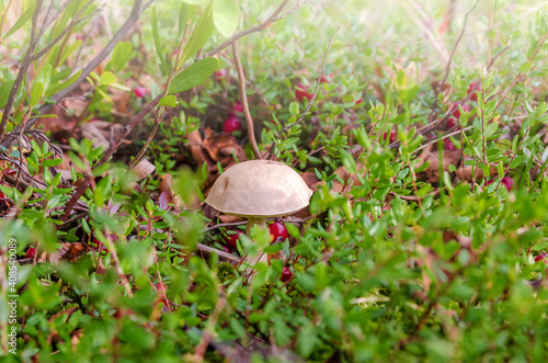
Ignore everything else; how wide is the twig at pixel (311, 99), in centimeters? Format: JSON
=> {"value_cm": 0.2}
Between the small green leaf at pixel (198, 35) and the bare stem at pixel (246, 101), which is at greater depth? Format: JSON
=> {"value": "bare stem"}
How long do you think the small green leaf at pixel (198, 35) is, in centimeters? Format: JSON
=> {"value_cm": 3.6}
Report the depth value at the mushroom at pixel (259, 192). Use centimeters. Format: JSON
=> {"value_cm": 29.8}
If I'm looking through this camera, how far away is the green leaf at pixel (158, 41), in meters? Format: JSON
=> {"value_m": 0.282}
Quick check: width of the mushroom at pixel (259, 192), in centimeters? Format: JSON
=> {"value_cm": 5.9}
